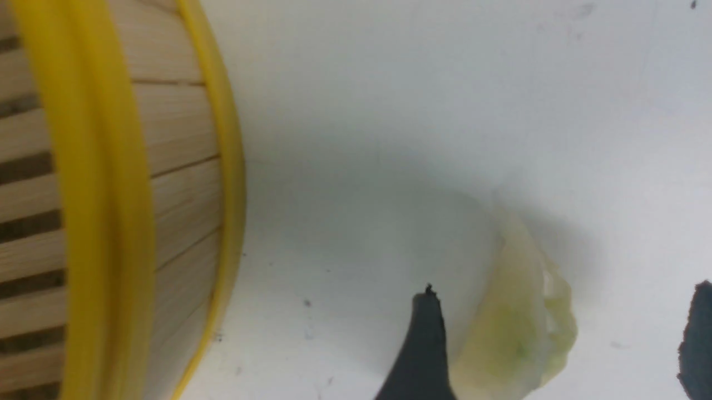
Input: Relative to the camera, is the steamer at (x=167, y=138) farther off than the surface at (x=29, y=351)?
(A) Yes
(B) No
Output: (B) No
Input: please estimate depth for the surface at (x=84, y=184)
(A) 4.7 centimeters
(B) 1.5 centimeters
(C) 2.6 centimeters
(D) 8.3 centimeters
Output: (D) 8.3 centimeters
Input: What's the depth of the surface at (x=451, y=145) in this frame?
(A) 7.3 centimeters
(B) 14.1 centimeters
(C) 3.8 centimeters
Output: (B) 14.1 centimeters
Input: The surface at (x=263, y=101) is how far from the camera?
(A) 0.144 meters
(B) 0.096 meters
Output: (A) 0.144 meters
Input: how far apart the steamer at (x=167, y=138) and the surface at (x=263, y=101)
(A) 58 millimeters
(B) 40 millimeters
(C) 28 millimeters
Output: (B) 40 millimeters
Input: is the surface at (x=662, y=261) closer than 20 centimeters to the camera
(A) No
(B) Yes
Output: (B) Yes
